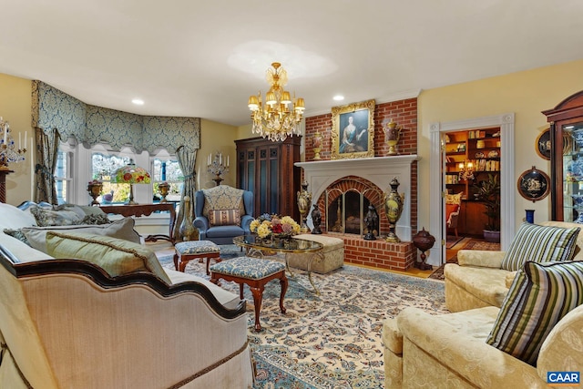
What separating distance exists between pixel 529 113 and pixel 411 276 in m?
2.40

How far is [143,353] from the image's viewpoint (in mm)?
992

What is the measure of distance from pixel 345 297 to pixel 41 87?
466 centimetres

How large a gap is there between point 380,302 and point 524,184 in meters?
2.36

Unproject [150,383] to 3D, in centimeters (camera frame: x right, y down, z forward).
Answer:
(-50, 66, 103)

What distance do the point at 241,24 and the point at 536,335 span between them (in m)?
2.73

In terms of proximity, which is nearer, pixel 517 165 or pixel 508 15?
pixel 508 15

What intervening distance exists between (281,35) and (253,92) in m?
1.74

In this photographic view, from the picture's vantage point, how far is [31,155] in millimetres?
3859

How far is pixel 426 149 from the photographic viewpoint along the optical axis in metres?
4.19

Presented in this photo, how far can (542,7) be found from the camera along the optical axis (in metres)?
2.25

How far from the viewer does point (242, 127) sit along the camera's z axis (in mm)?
6590

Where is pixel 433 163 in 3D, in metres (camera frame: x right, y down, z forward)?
(2.00, -0.44, 4.12)

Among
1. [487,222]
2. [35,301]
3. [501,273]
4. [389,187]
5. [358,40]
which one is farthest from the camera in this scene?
[487,222]

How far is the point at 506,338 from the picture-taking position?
39.9 inches

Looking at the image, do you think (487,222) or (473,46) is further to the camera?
(487,222)

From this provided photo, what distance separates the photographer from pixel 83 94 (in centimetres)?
436

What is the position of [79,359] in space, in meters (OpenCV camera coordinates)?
(-0.61, 0.47, 0.84)

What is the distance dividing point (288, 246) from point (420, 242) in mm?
2047

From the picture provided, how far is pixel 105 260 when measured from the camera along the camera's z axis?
103cm

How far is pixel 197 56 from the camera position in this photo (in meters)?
3.10

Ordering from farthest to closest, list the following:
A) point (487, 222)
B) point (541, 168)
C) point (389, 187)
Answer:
point (487, 222), point (389, 187), point (541, 168)

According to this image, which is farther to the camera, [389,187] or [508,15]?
[389,187]
